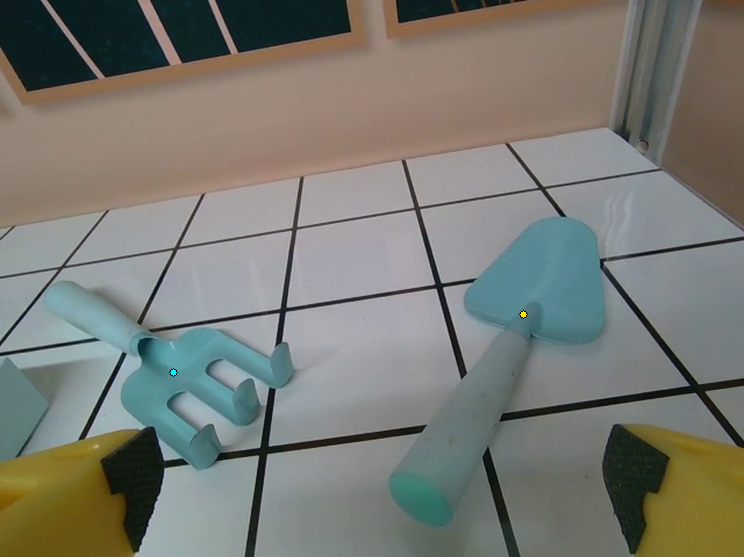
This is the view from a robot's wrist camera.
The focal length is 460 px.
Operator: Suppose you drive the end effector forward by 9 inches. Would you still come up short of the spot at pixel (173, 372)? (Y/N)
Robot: N
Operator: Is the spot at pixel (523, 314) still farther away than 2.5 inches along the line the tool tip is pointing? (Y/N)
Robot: Y
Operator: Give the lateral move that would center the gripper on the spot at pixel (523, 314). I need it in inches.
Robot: right by 3.1
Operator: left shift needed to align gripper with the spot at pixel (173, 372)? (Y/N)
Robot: Y
